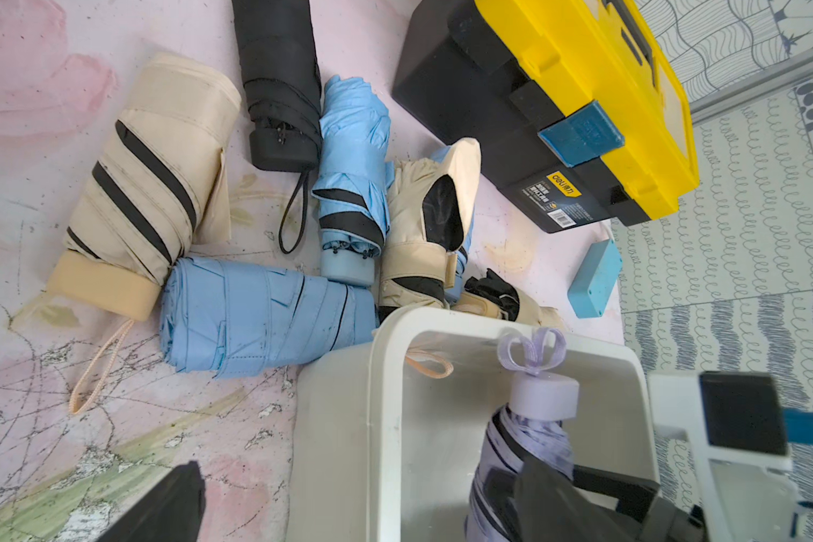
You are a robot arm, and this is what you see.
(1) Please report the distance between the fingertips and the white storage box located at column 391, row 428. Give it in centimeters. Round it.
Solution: About 6 centimeters from the white storage box located at column 391, row 428.
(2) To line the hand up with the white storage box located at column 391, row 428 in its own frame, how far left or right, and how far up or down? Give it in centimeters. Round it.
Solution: The alignment correction needed for the white storage box located at column 391, row 428 in the tool frame is 1 centimeter to the right and 4 centimeters down.
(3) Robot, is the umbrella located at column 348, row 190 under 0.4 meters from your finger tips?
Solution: yes
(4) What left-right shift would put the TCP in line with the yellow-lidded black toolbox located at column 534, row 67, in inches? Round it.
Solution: Roughly 6 inches to the right for the yellow-lidded black toolbox located at column 534, row 67.
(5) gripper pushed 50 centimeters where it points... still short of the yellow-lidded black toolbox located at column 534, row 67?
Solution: no
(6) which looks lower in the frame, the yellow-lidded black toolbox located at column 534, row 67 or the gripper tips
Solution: In the frame, the gripper tips appear lower than the yellow-lidded black toolbox located at column 534, row 67.
